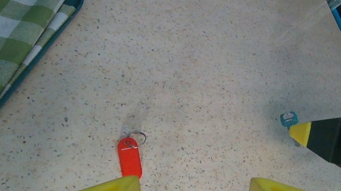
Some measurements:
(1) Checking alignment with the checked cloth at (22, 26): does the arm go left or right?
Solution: Left!
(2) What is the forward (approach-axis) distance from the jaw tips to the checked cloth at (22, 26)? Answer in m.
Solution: It's 0.18 m.
